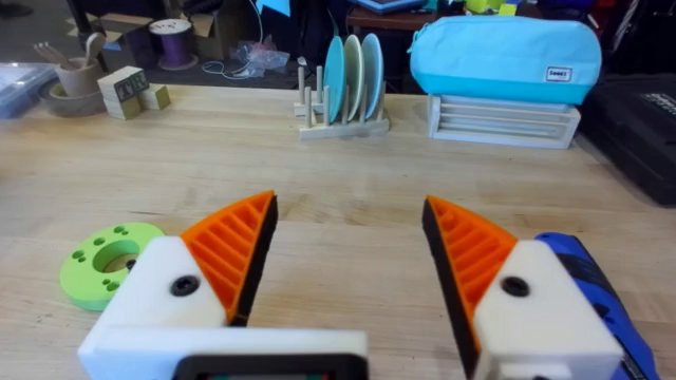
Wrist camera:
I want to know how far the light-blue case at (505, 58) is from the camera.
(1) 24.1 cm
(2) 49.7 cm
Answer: 2
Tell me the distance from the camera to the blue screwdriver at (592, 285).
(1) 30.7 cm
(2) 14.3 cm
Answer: 1
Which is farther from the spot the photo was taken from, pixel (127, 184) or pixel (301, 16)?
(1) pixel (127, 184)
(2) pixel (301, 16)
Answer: 2
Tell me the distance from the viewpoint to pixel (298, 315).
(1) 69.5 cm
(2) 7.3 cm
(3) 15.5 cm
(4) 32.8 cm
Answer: 4
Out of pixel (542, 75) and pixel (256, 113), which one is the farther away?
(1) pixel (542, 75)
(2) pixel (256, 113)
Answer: 2
